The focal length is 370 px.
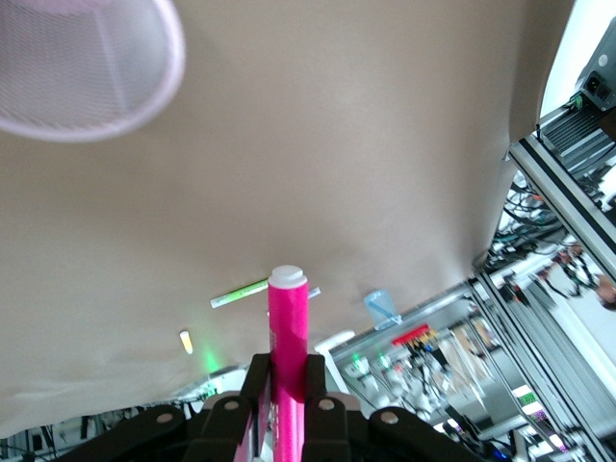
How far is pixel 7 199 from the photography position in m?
0.307

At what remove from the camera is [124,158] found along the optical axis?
321mm

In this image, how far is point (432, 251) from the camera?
40.12 inches

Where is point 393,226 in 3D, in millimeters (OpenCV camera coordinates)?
(161, -17, 731)

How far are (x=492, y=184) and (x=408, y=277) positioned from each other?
0.482m

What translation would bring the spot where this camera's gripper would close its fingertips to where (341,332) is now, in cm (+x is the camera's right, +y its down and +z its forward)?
(13.4, 33.5, 135.9)

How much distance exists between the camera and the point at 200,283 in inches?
23.43

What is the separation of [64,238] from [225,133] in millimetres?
200

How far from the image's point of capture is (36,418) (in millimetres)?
830

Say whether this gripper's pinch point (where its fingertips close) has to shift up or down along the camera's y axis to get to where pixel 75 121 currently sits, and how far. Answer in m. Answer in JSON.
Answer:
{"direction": "up", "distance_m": 0.119}

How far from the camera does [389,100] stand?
40.0cm

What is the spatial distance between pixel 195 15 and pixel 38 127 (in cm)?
12.5

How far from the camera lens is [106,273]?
0.461 m

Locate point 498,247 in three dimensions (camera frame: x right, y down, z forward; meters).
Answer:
(0.688, 0.047, 1.366)

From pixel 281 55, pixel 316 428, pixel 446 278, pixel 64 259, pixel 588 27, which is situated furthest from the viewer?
pixel 446 278

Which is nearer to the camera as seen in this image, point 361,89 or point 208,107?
point 208,107

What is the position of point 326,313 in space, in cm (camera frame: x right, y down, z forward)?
(4.8, 23.7, 113.1)

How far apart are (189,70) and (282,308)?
0.220 meters

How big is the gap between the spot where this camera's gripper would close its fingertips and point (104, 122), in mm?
151

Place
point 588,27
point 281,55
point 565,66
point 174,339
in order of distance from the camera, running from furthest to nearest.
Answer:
point 174,339 → point 565,66 → point 588,27 → point 281,55

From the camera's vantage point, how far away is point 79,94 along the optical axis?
19.3cm

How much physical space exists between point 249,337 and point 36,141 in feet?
2.637

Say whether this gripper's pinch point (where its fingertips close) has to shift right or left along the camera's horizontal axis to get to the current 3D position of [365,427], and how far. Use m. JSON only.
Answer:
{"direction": "right", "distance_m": 0.027}

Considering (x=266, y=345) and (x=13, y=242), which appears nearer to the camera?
(x=13, y=242)

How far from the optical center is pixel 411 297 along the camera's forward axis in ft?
4.996

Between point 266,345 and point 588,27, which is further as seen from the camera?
point 266,345

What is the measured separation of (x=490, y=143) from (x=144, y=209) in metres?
0.515
